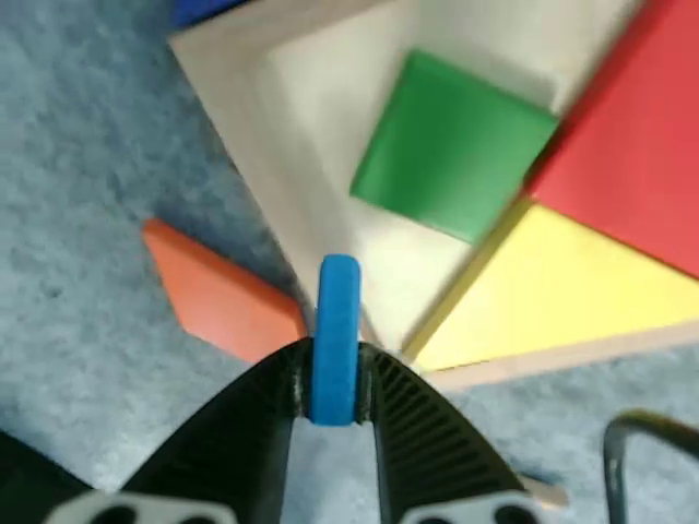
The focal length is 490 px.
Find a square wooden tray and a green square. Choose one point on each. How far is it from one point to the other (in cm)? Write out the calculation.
Square wooden tray: at (235, 99), depth ≈ 11.6 cm
Green square: at (454, 147), depth ≈ 11.4 cm
Difference in the image plane ≈ 5.2 cm
Depth difference = 11.6 − 11.4 = 0.2 cm
Straight-line distance = √(difference in the image plane² + depth difference²) = √(5.2² + 0.2²) = 5.2 cm
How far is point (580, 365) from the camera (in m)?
0.16
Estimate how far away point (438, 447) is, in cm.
9.1
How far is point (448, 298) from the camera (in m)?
0.14
